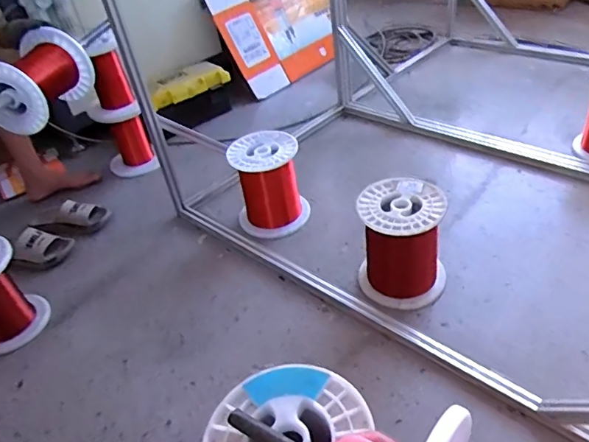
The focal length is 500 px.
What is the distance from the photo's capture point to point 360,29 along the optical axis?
2628mm

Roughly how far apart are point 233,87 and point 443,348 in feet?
4.414

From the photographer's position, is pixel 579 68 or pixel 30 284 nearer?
pixel 30 284

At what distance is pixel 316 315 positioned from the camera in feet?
3.847

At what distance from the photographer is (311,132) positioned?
5.801 feet

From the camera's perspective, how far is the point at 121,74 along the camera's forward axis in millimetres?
1650

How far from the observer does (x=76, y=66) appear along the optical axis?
4.376 feet

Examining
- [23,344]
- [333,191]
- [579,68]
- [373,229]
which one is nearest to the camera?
[373,229]

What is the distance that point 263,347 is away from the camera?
1146 mm

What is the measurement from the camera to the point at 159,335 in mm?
1193

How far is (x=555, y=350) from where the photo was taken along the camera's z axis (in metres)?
1.041

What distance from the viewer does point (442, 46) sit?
2.328 meters

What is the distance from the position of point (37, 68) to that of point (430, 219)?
1.044 meters

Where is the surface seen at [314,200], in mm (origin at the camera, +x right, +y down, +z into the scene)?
(63, -64, 1537)

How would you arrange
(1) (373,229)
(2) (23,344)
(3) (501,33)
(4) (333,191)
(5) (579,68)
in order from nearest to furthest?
(1) (373,229)
(2) (23,344)
(4) (333,191)
(5) (579,68)
(3) (501,33)

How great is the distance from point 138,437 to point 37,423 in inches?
9.08

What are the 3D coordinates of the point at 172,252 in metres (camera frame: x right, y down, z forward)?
(-0.342, 0.088, 1.422)

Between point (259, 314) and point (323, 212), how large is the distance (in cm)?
41.8

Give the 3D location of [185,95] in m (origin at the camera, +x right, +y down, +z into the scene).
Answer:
(-0.400, -0.463, 1.862)

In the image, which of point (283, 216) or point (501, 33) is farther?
point (501, 33)

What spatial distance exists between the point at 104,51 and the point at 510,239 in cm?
132.8

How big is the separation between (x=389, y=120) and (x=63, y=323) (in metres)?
1.213

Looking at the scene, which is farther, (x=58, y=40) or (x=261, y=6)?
(x=261, y=6)
